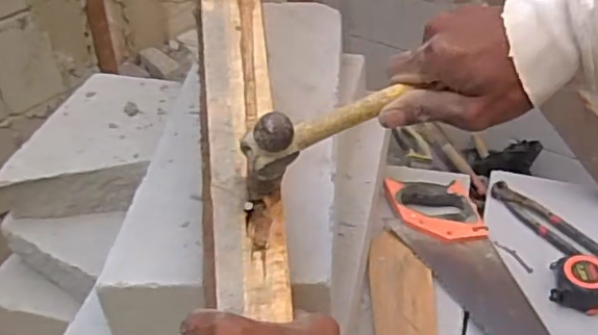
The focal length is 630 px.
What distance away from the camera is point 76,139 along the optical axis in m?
0.844

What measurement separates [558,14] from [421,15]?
5.405 feet

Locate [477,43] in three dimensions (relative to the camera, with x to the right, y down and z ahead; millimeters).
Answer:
(124, -86, 419)

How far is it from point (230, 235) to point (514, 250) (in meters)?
0.532

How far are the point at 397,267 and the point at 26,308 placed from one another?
18.34 inches

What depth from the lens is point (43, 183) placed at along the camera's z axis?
2.617ft

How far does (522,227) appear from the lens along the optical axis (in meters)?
0.899

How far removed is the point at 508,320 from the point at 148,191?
1.510 ft

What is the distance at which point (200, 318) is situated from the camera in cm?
44.2

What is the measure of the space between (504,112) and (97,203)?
0.570m

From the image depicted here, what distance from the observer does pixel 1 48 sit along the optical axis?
1302mm

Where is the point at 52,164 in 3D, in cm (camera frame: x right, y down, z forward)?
(-29.8, -0.4, 80.5)

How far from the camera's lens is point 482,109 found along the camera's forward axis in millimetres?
427

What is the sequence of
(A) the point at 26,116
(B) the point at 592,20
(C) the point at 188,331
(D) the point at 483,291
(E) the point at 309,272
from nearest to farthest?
(B) the point at 592,20 → (C) the point at 188,331 → (E) the point at 309,272 → (D) the point at 483,291 → (A) the point at 26,116

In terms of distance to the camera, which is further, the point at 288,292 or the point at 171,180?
the point at 171,180

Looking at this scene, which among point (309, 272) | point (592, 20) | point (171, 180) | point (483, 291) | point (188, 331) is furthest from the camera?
point (483, 291)

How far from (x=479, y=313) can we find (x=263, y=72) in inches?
17.12

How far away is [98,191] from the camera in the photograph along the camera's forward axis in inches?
32.31

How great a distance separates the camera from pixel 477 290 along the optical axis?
2.618ft

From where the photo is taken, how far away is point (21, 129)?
4.553ft

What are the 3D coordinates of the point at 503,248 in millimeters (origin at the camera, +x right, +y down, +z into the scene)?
(293, 115, 871)

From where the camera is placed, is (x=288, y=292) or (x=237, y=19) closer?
(x=288, y=292)

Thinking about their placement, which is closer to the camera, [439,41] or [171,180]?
[439,41]
